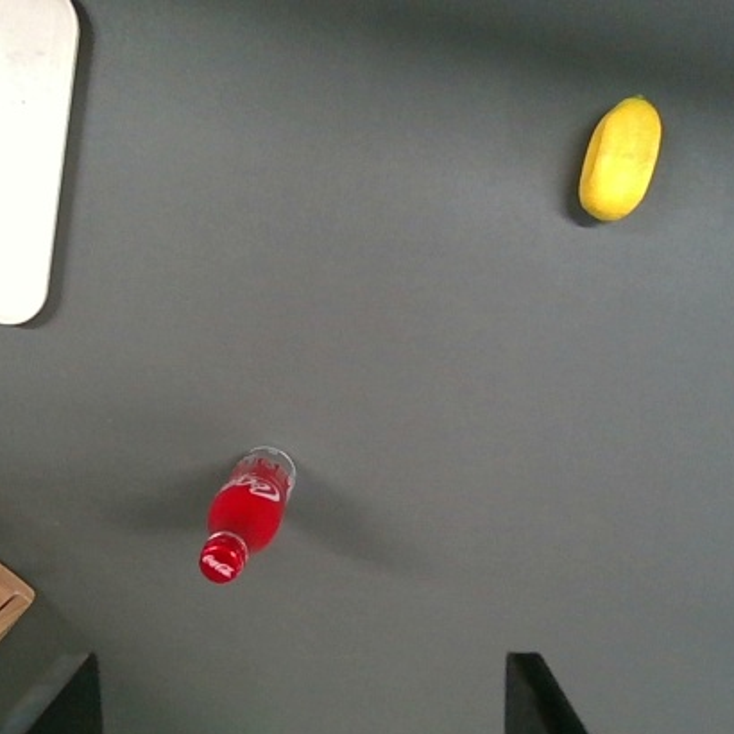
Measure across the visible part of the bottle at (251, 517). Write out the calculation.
Actual size ≈ 5.1 cm
Opposite edges: (214, 499), (276, 530)
Size in the image = √((276 - 214)² + (530 - 499)²) = 69 px
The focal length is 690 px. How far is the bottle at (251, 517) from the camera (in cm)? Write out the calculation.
Distance from the camera = focal length × actual size / size in the image = 690 × 5.1 / 69 = 51.0 cm
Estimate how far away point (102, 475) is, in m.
0.625
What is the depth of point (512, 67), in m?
0.533
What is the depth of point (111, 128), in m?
0.552
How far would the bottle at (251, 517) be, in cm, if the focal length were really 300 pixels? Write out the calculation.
Distance from the camera = focal length × actual size / size in the image = 300 × 5.1 / 69 = 22.2 cm
